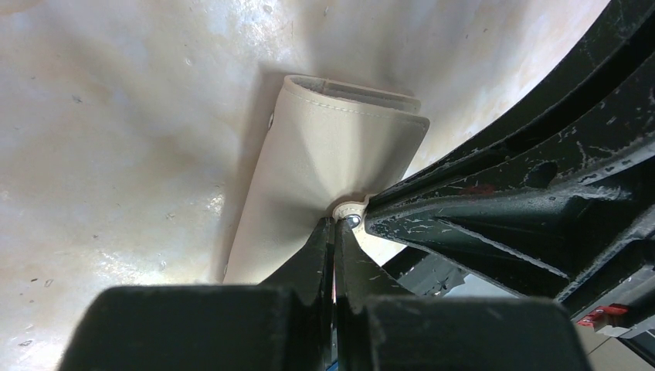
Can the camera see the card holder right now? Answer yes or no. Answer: yes
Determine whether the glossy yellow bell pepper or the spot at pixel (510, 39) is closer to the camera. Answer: I can't see the glossy yellow bell pepper here.
